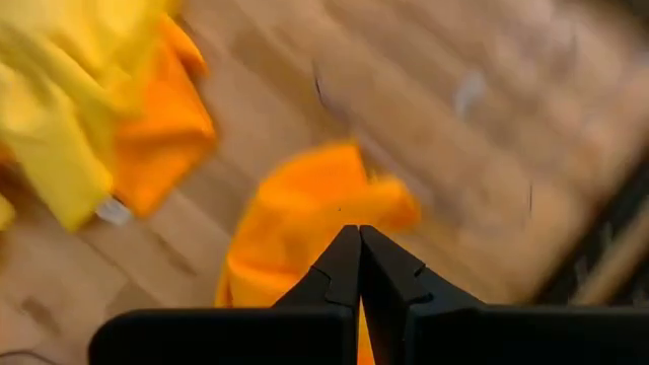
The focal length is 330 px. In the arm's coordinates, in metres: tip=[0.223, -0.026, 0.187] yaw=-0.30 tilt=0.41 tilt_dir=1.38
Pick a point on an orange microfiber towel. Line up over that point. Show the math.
Orange microfiber towel: at (165, 141)
Going straight down, the gripper lands at: (353, 218)
Offset right in the image ≈ -0.171 m
Offset up in the image ≈ 0.065 m
Image right, in the arm's axes = (cos(yaw), sin(yaw)) = (cos(-0.30), sin(-0.30)) = (0.955, -0.296)
Image up, in the arm's axes = (-sin(yaw), cos(yaw)) = (0.296, 0.955)
Move = offset right × image right + offset up × image up = -0.171 × (0.955, -0.296) + 0.065 × (0.296, 0.955) = (-0.144, 0.113) m
Target = tip + move = (0.223, -0.026) + (-0.144, 0.113) = (0.079, 0.087) m
Length of the move = √((-0.144)² + 0.113²) = 0.183 m
Lined up already (within 0.02 m)? 0.183 ≥ 0.02, so no
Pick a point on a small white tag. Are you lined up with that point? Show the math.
Small white tag: at (114, 212)
Going straight down, the gripper lands at: (353, 218)
Offset right in the image ≈ -0.224 m
Offset up in the image ≈ 0.000 m
Image right, in the arm's axes = (cos(yaw), sin(yaw)) = (cos(-0.30), sin(-0.30)) = (0.955, -0.296)
Image up, in the arm's axes = (-sin(yaw), cos(yaw)) = (0.296, 0.955)
Move = offset right × image right + offset up × image up = -0.224 × (0.955, -0.296) + 0.000 × (0.296, 0.955) = (-0.214, 0.066) m
Target = tip + move = (0.223, -0.026) + (-0.214, 0.066) = (0.009, 0.040) m
Length of the move = √((-0.214)² + 0.066²) = 0.224 m
Lined up (within 0.02 m)? 0.224 ≥ 0.02, so no
